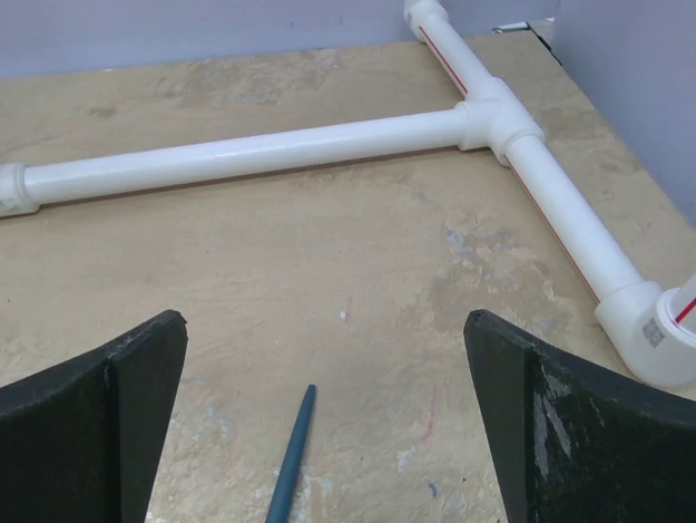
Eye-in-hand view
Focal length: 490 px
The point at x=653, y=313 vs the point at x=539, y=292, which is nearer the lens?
point at x=653, y=313

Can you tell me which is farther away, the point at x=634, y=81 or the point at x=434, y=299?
point at x=634, y=81

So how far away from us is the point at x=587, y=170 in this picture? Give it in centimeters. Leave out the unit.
35

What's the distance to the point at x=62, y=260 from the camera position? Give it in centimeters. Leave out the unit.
29

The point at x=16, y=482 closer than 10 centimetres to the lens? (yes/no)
yes

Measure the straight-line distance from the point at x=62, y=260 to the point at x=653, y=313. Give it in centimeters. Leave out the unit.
33

